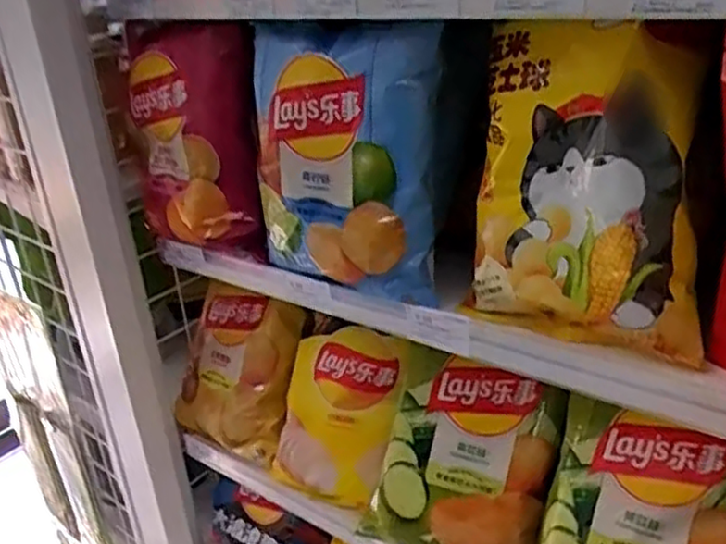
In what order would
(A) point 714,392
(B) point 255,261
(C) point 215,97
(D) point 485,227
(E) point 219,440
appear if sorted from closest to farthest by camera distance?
1. (A) point 714,392
2. (D) point 485,227
3. (C) point 215,97
4. (B) point 255,261
5. (E) point 219,440

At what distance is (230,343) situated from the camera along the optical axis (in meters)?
0.74

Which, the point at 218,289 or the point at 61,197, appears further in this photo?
the point at 218,289

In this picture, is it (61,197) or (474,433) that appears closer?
(474,433)

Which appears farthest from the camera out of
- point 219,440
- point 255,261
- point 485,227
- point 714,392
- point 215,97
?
point 219,440

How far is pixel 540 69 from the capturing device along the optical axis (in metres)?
0.42

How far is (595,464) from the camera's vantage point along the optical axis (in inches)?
20.28

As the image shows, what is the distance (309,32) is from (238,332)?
0.35 meters

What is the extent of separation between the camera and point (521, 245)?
1.497 ft

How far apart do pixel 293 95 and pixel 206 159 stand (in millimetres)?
124

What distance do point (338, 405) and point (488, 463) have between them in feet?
0.48

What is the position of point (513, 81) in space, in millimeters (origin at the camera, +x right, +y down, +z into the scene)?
(91, -115, 431)

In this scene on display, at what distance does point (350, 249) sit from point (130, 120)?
0.843ft

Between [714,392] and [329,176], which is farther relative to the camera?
[329,176]

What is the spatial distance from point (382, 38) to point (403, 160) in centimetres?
7.8

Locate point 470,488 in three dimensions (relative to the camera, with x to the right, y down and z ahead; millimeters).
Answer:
(85, 171, 566)

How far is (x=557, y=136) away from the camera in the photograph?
0.42 m

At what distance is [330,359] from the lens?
64.9 cm

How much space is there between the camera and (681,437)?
1.620 ft

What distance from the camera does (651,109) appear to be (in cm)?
38.8

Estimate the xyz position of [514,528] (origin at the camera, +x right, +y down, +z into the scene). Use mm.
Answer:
(117, 199, 554)

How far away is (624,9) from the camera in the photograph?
0.34 meters

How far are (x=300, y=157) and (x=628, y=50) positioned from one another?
0.740 feet
